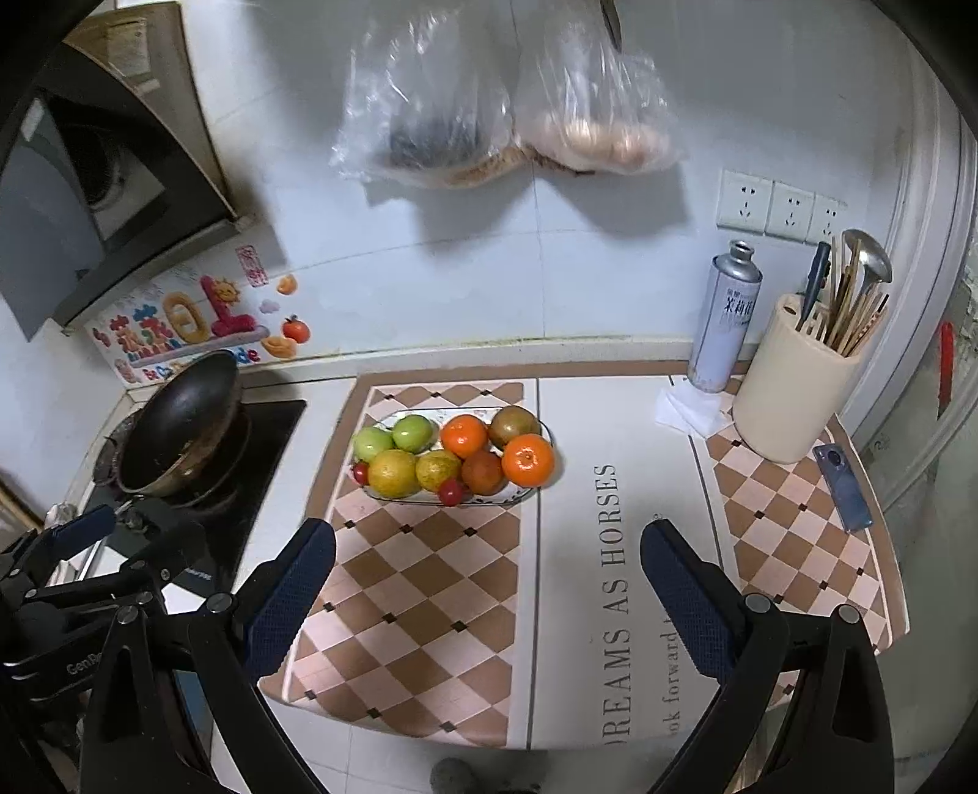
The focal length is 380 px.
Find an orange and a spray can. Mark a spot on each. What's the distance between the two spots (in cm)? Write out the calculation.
Orange: pixel (527, 456), depth ~ 41.9 cm
Spray can: pixel (735, 276), depth ~ 39.7 cm
Offset in the image plane ~ 36.5 cm
Depth offset = 41.9 - 39.7 = 2.2 cm
Distance = sqrt(offset in the image plane**2 + depth offset**2) = sqrt(36.5**2 + 2.2**2) = 36.6 cm
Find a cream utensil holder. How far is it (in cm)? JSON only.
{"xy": [796, 382], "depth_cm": 34.9}
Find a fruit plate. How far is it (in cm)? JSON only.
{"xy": [511, 495], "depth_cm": 45.7}
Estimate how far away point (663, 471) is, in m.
0.462
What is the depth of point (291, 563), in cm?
8.4
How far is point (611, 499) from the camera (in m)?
0.449
